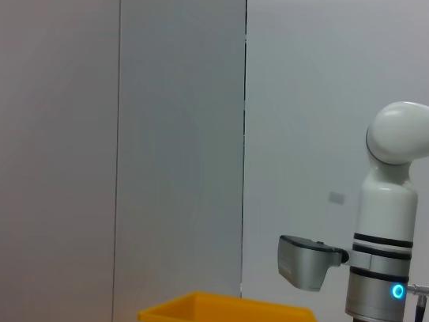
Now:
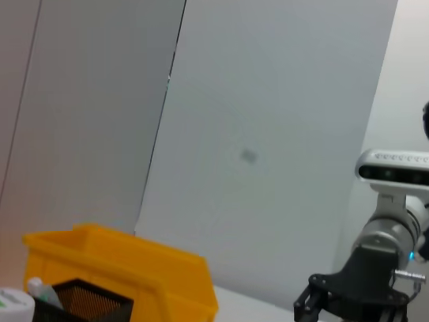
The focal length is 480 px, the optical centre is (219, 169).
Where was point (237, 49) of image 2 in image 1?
[302, 99]
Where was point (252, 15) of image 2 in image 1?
[310, 64]
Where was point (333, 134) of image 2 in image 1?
[419, 160]
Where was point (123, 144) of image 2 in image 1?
[213, 210]
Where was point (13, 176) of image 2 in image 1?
[121, 258]
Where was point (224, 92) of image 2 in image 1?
[299, 141]
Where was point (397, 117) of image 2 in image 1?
out of view
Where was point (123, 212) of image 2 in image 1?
[225, 275]
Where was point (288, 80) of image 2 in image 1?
[360, 116]
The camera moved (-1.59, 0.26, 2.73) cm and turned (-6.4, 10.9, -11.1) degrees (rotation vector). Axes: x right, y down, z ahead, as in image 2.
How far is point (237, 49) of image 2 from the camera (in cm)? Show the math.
In image 1: (302, 99)
Lens distortion: small
Corrected for the turn = (302, 99) rotated by (6.4, -10.9, 11.1) degrees = (228, 54)
Shift in x = 228 − 237 = -9 px, too small to triangulate
Depth ≈ 94.3 cm
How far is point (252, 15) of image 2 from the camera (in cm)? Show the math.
In image 1: (310, 64)
Lens distortion: small
Corrected for the turn = (310, 64) rotated by (6.4, -10.9, 11.1) degrees = (243, 20)
Shift in x = 243 − 252 = -9 px, too small to triangulate
Depth ≈ 93.5 cm
